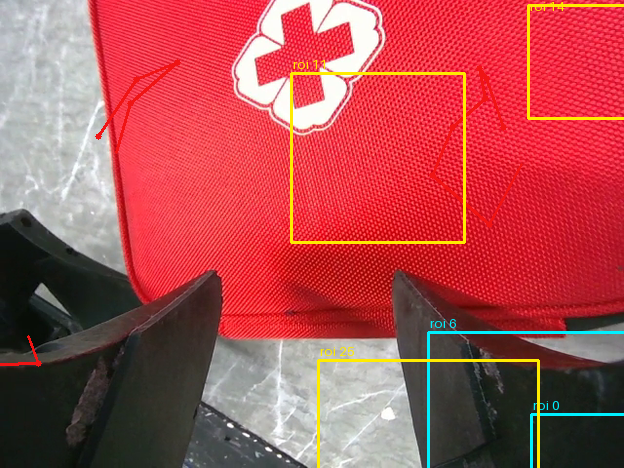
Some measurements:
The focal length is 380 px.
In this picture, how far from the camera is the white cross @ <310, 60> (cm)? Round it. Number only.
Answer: 15
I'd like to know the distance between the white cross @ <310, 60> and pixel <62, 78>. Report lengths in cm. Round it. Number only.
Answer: 35
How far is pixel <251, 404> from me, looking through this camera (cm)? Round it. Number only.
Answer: 31
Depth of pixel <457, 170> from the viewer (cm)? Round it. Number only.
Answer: 14
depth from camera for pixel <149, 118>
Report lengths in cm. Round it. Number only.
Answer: 19
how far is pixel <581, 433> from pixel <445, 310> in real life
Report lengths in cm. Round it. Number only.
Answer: 6
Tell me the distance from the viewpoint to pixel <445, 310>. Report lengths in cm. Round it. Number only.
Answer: 10
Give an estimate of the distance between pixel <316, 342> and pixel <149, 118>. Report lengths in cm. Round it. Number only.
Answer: 18
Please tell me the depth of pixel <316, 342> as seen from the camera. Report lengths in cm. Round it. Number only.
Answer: 28
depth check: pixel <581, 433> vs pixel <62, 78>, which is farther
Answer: pixel <62, 78>
